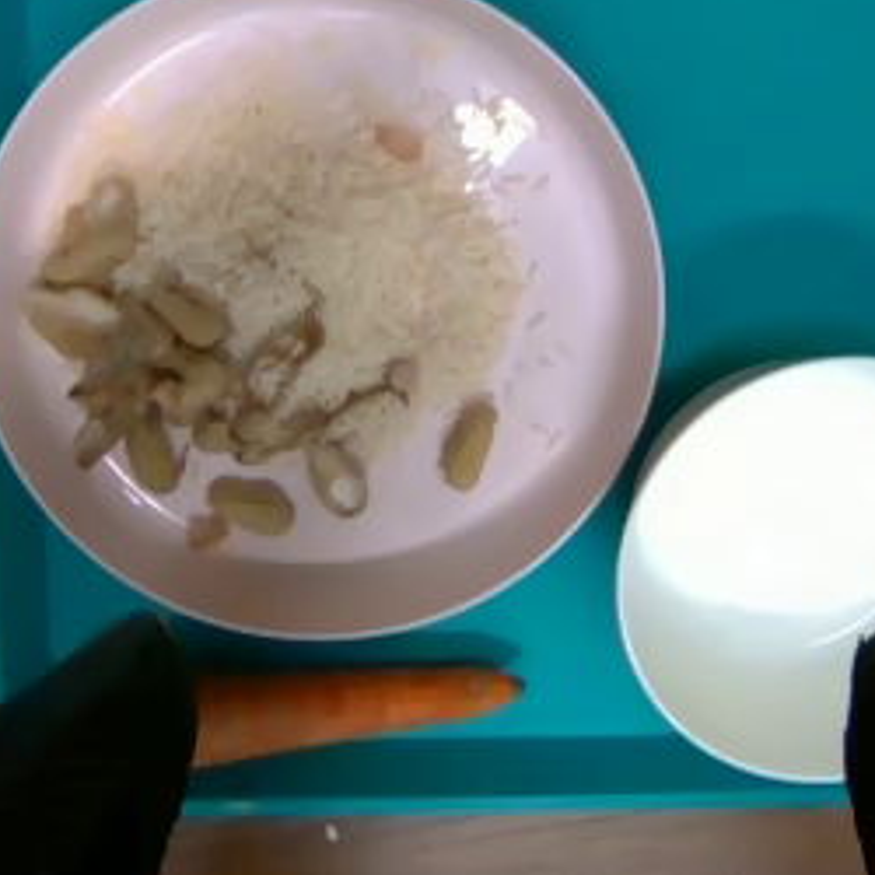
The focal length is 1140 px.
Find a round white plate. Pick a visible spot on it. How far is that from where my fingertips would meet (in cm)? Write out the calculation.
Where the fingertips would meet: at (513, 674), depth ≈ 9.5 cm
Round white plate: at (330, 19), depth ≈ 30.7 cm
Ahead = object depth - fingertip depth = 30.7 - 9.5 = 21.2 cm
Right of the fingertips ≈ -5.1 cm
Down from the fingertips ≈ -10.2 cm
Distance = √(ahead² + right² + down²) = √(21.2² + (-5.1)² + (-10.2)²) = 24.1 cm
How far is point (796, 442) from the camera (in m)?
0.333
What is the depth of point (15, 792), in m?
0.065
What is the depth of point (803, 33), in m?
0.325
